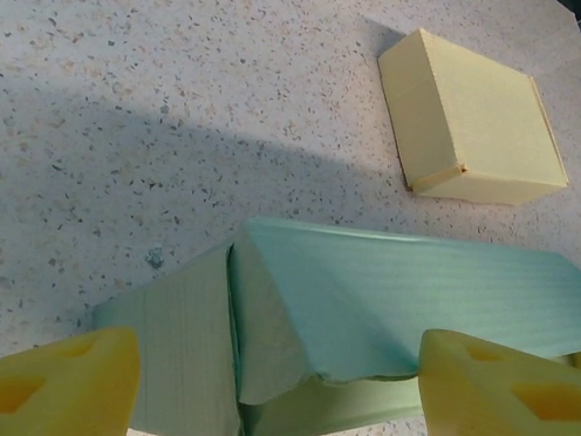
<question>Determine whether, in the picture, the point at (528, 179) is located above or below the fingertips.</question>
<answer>above</answer>
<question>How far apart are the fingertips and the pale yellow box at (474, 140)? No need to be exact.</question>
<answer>0.25 metres</answer>
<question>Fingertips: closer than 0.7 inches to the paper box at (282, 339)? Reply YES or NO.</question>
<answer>YES</answer>
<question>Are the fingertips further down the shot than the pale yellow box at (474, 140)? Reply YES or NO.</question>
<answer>YES</answer>
